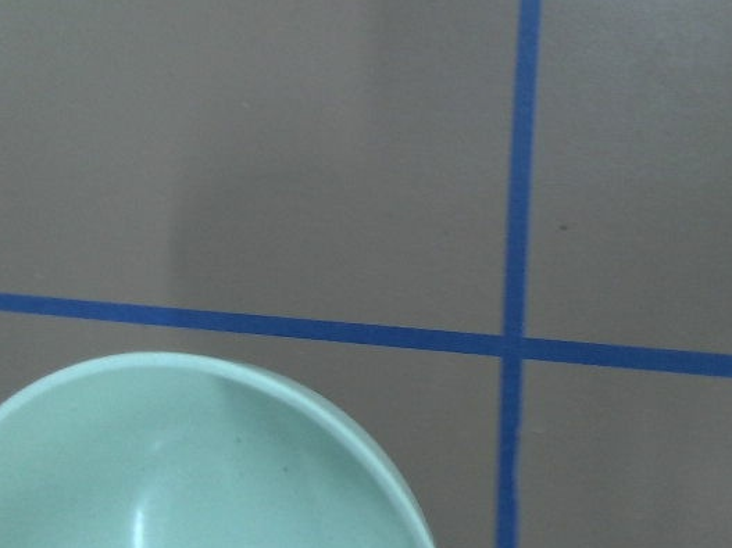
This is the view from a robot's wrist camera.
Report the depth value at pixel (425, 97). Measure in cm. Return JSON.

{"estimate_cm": 31.4}

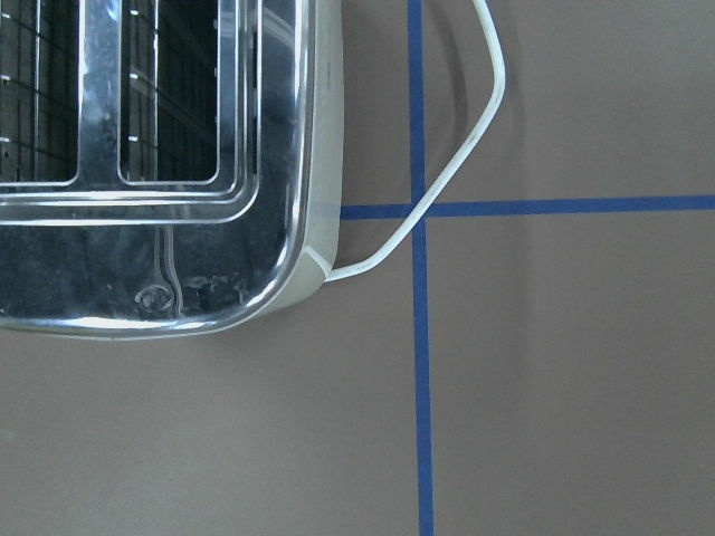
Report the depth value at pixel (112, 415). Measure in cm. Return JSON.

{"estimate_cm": 38.2}

